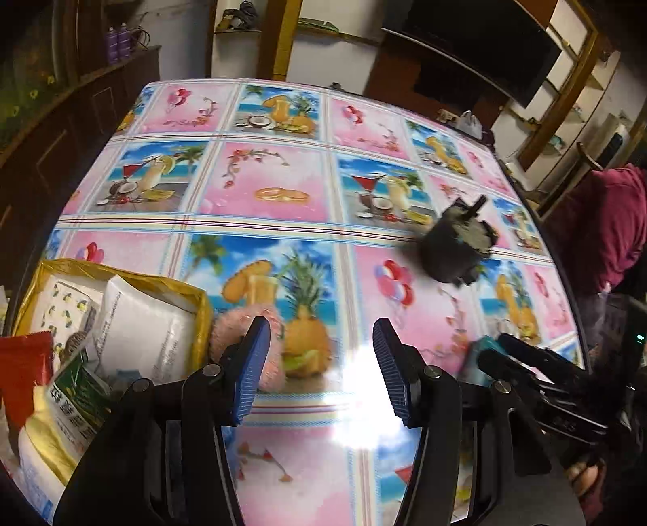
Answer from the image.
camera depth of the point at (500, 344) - 0.195 meters
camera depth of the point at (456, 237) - 0.185 meters
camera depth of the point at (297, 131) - 0.307 meters
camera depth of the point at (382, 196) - 0.273 meters
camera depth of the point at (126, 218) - 0.186 meters
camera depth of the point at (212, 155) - 0.253 meters
